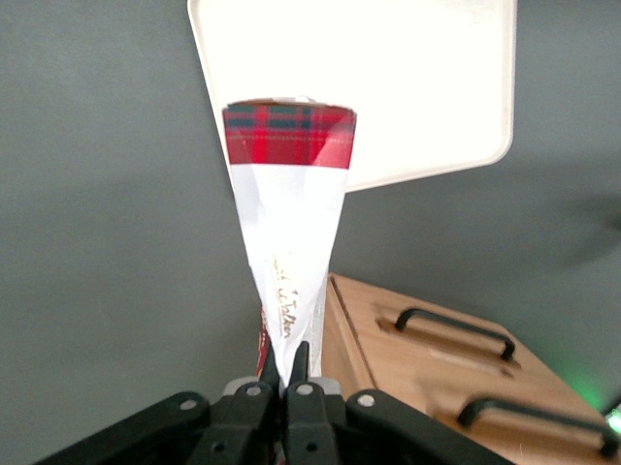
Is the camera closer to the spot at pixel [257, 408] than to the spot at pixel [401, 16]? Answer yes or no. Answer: yes
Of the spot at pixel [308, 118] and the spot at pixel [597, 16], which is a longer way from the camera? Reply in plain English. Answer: The more distant is the spot at pixel [597, 16].
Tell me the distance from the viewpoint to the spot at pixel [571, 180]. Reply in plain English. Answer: I'd estimate 55 cm.
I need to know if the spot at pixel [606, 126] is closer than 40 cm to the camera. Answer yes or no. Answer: no
